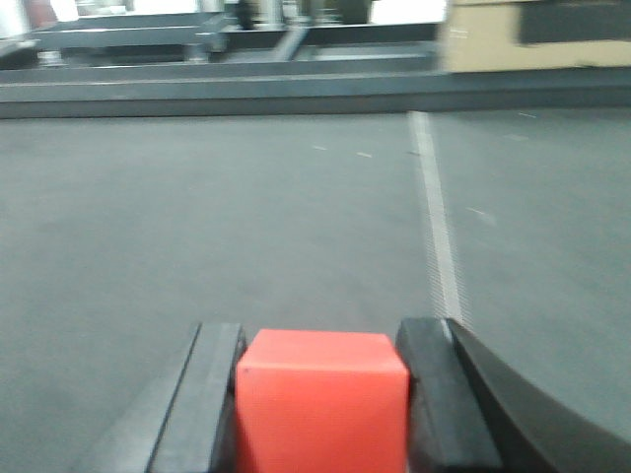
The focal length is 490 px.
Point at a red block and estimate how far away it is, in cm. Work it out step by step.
Location: (322, 394)
Edges: (236, 401), (406, 401)
Span in pixels = 406 - 236 = 170 px
Actual span ≈ 3.2 cm
Distance from the camera = focal length · actual span / span in pixels = 490 · 3.2 / 170 = 9.2 cm
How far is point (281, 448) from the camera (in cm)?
9.2
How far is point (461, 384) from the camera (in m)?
0.088
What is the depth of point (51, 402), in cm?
46.7
